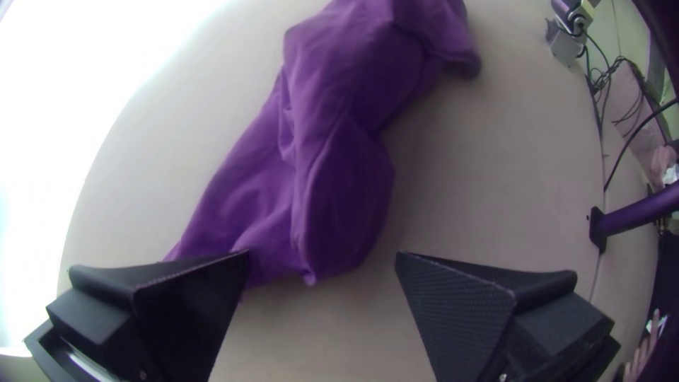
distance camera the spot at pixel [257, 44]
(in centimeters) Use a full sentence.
The spot at pixel [257, 44] appears at a camera distance of 28.6 centimeters.

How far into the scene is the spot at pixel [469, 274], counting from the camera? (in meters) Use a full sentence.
The spot at pixel [469, 274] lies at roughly 0.058 meters from the camera.

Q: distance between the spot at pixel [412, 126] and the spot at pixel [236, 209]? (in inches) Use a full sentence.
The actual distance between the spot at pixel [412, 126] and the spot at pixel [236, 209] is close to 6.9 inches.

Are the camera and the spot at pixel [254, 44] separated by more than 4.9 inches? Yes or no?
Yes

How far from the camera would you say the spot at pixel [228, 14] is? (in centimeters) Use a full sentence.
The range from the camera to the spot at pixel [228, 14] is 33.1 centimeters.

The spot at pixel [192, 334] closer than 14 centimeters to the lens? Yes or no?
Yes

